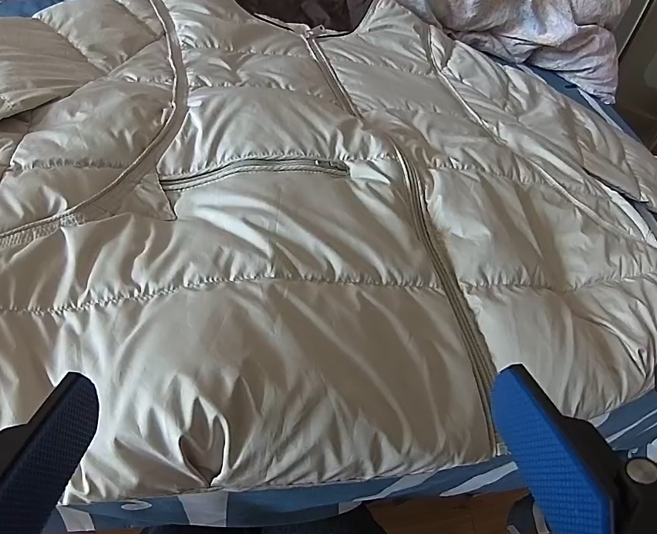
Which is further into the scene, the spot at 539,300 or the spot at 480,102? the spot at 480,102
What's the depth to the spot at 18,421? 5.9 inches
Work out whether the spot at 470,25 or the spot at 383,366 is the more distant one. the spot at 470,25
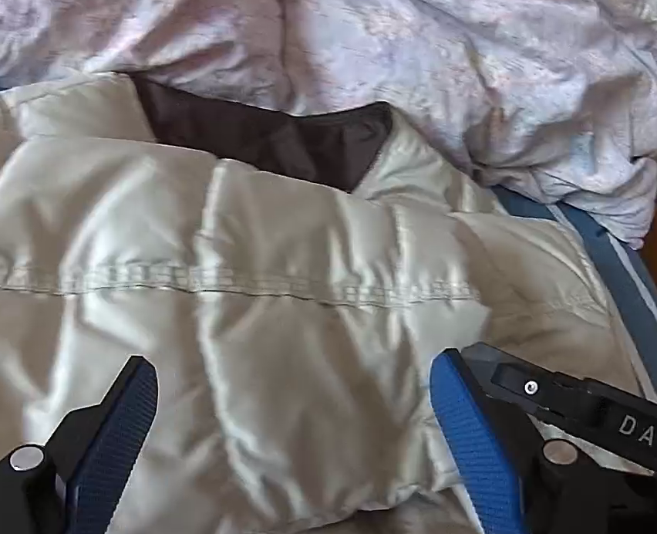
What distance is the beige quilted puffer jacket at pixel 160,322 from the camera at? 5.9 inches
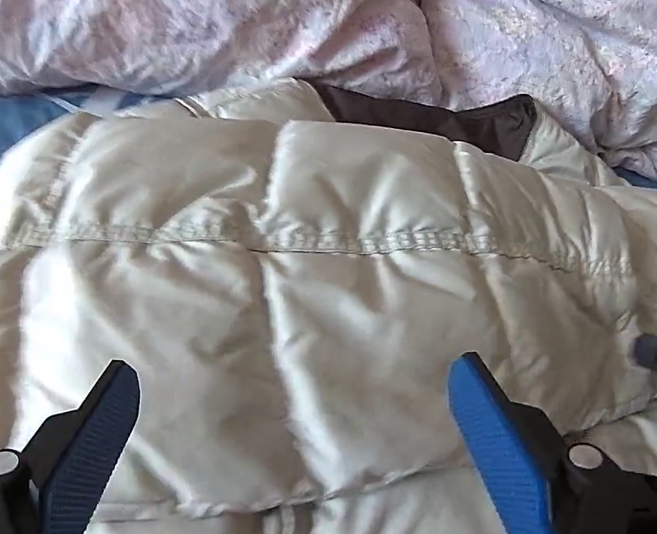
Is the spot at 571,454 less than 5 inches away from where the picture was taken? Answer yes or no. yes
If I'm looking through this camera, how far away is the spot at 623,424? 8.7 inches
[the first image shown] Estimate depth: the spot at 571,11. 24.2 inches
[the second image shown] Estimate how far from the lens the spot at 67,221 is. 6.1 inches
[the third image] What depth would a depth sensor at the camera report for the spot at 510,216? 8.8 inches
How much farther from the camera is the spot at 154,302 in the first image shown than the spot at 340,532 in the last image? 1.7 inches
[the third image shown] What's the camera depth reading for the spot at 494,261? 8.0 inches
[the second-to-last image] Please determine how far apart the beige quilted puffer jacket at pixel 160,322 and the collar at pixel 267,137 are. 8.0 inches
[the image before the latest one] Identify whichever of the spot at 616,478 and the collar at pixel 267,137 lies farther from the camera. the collar at pixel 267,137
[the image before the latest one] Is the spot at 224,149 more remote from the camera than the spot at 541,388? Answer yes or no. yes
